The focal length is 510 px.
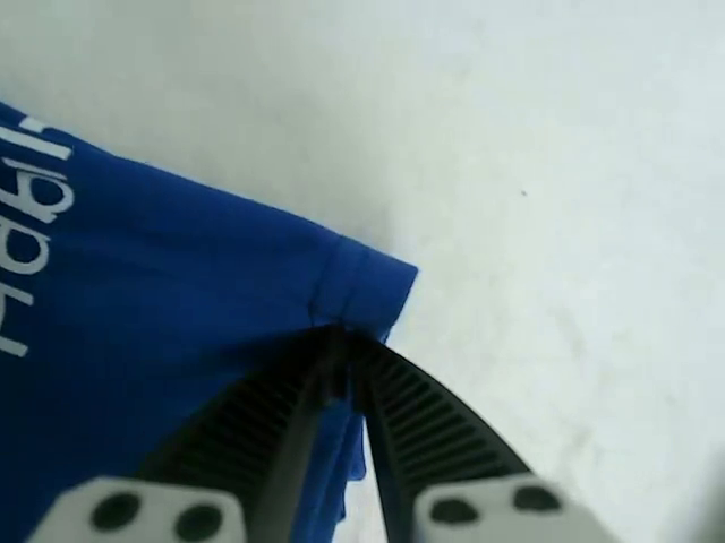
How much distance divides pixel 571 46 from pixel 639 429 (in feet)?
0.32

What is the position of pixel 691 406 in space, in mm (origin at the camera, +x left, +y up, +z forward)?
(-83, -35, 134)

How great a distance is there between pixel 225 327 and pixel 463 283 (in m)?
0.06

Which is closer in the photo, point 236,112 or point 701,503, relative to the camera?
point 236,112

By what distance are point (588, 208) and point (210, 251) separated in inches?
3.55

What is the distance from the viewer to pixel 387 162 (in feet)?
0.39

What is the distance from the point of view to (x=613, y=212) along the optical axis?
122mm

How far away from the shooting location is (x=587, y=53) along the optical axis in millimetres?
114

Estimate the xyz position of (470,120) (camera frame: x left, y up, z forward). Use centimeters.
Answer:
(-2.2, 3.5, 11.7)

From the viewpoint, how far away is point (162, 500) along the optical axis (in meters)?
0.07

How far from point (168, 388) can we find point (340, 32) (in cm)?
9.4

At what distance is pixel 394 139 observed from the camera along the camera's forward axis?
0.12m

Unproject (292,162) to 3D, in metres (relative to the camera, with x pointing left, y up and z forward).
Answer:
(0.019, 0.026, 0.119)

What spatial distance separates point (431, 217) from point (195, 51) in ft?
0.21

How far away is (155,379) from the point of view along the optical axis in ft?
0.41

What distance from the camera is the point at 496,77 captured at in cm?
11.5

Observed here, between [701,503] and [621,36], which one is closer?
[621,36]

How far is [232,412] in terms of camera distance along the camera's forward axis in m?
0.10

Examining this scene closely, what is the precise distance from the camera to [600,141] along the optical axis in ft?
0.39

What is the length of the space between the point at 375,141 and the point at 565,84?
4.5 cm
